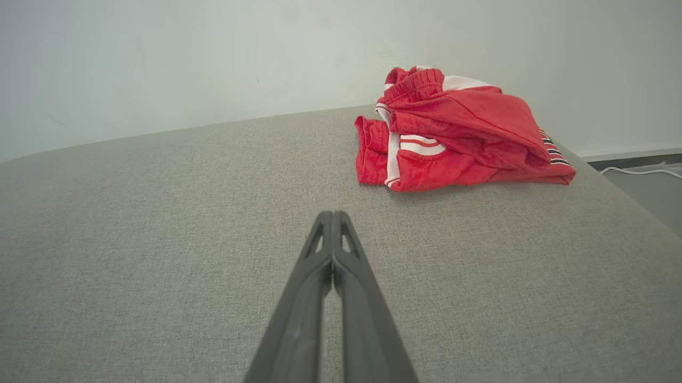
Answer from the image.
Q: How far away from the viewer does the spot at (605, 80) sit, in cm? Just the number.
A: 62.6
Q: Is the spot at (578, 48) nearer to the camera than the gathered waistband located at (416, 80), or the other way round?
A: gathered waistband located at (416, 80)
Q: How far from the camera would you say the spot at (358, 163) is, in cm? Just the number.
A: 29.3
Q: The spot at (279, 281) is how far from the gathered waistband located at (416, 80), in cm? Just the number.
A: 21.9
Q: Distance of the spot at (585, 101) from the lens, in cm? Just the number.
A: 66.0
Q: Give me the range from the camera to the spot at (295, 102). Report lengths in cm. Just the number.
A: 61.6
Q: Please determine whether the spot at (279, 281) is closer to the camera than the spot at (221, 35).
A: yes
Q: Compute the norm of the vector from the spot at (295, 102) to the spot at (358, 163). Report lengths in cm. Just the number.
A: 38.7
